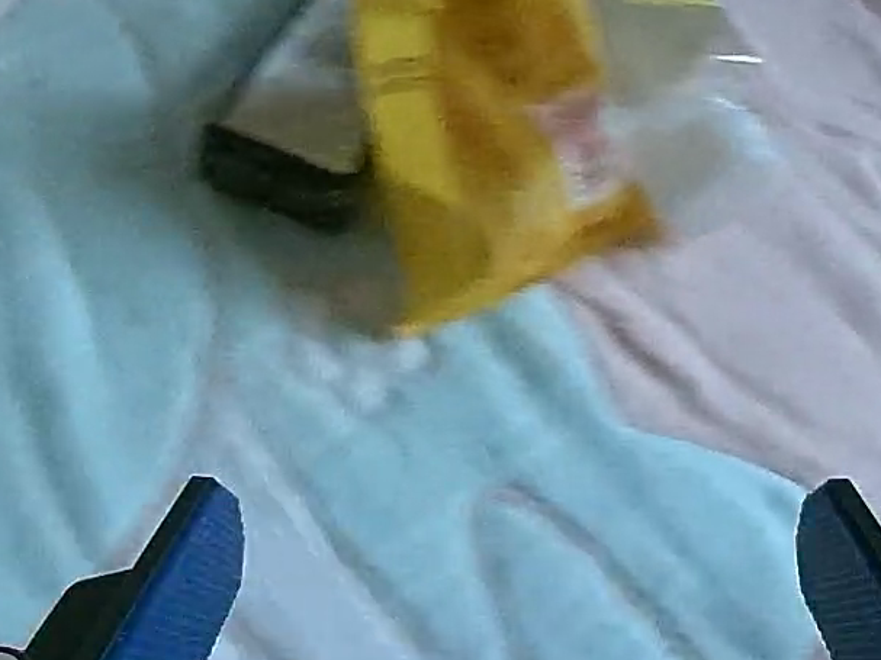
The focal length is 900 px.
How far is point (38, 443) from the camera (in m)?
0.175
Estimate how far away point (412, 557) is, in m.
0.189
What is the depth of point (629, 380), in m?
0.232
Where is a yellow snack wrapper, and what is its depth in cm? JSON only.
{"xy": [501, 182], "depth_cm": 21.2}
